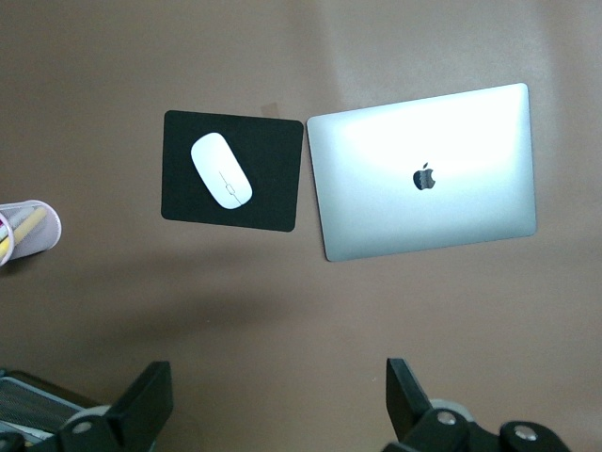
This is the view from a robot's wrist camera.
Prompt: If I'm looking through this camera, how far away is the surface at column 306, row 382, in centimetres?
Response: 58.5 centimetres

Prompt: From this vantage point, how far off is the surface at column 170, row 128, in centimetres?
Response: 53.6 centimetres

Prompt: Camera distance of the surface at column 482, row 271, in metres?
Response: 0.537 metres

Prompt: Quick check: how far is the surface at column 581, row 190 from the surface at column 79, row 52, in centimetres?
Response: 74.9 centimetres

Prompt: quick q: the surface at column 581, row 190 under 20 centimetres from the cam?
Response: No

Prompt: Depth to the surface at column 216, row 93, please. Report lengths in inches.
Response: 20.6 inches

